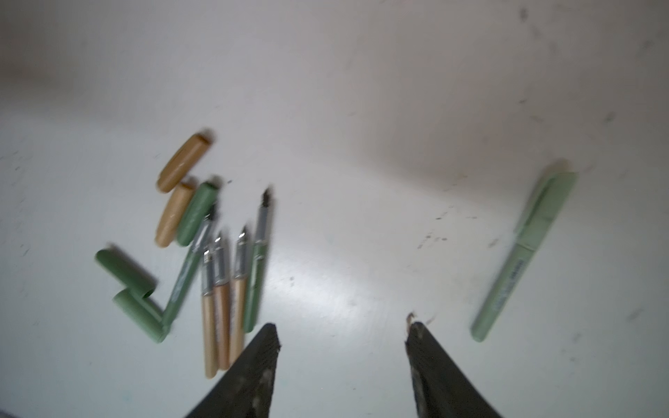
> Tell me how far the end effector's fingertips are from the longer green pen at (259, 257). In metres, please. Answer in a sentence.
Measured at the fingertips, my distance to the longer green pen at (259, 257) is 0.126 m.
